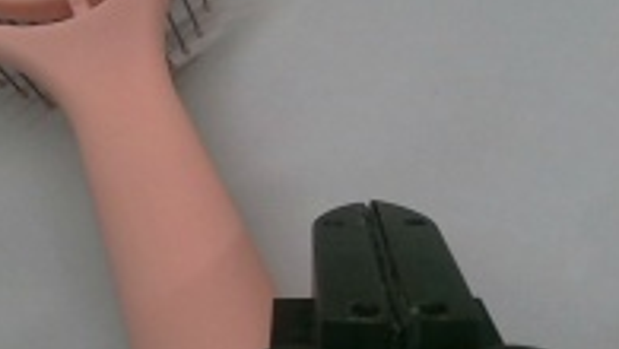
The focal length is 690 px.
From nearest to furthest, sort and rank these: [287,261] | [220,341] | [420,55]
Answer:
1. [220,341]
2. [287,261]
3. [420,55]

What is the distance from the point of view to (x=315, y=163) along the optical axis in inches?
5.70

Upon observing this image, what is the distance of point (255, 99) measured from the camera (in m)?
0.151

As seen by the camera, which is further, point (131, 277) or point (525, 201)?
point (525, 201)

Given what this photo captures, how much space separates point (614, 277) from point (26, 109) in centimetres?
12.7

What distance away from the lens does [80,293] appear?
133 millimetres

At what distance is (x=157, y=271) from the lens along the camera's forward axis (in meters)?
0.103

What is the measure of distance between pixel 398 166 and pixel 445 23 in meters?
0.038

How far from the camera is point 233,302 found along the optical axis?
9.8 centimetres

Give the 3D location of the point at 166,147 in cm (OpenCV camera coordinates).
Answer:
(-2.5, -0.5, 12.2)

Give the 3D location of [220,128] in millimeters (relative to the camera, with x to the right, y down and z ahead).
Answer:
(-19, -10, 148)

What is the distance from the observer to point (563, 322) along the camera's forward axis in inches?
5.12

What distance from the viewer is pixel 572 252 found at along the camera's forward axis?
136 mm

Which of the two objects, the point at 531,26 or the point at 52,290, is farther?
the point at 531,26

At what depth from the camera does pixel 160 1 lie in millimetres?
131

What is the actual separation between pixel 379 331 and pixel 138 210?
0.059 metres

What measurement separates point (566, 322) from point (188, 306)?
7.4 cm
